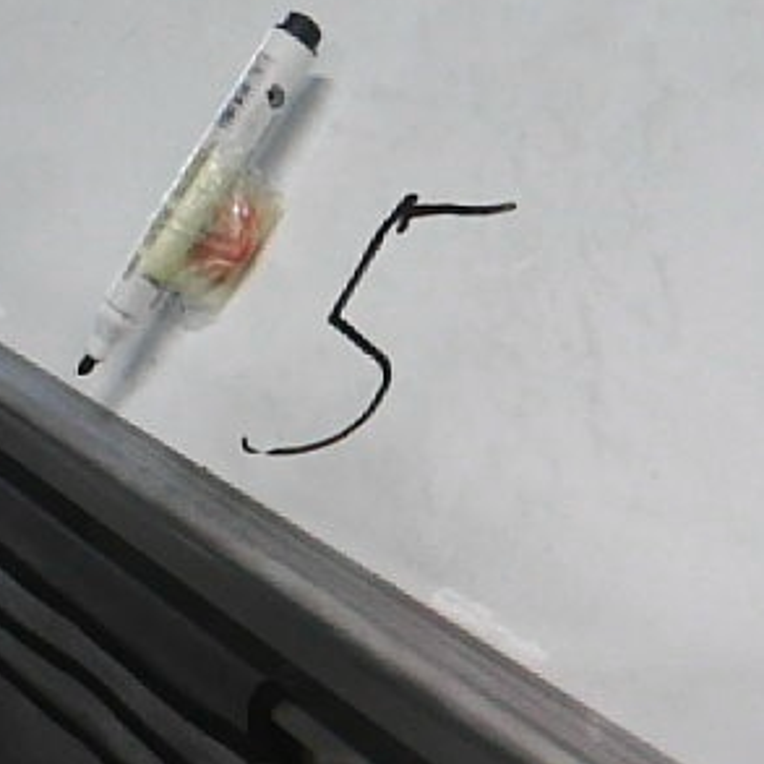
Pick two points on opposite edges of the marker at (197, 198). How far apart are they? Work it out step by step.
True span ~ 12.8 cm
Opposite edges: (92, 370), (308, 19)
Apparent span = sqrt((308 - 92)**2 + (370 - 19)**2) = 412 px
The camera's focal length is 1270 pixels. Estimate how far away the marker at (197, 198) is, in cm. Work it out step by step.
Distance from the camera = focal length * true span / apparent span = 1270 * 12.8 / 412 = 39.5 cm
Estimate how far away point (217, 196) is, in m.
0.399
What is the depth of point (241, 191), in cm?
40.1
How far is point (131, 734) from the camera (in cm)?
59.7
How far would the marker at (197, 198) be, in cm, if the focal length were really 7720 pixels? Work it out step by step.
Distance from the camera = focal length * true span / apparent span = 7720 * 12.8 / 412 = 239.8 cm
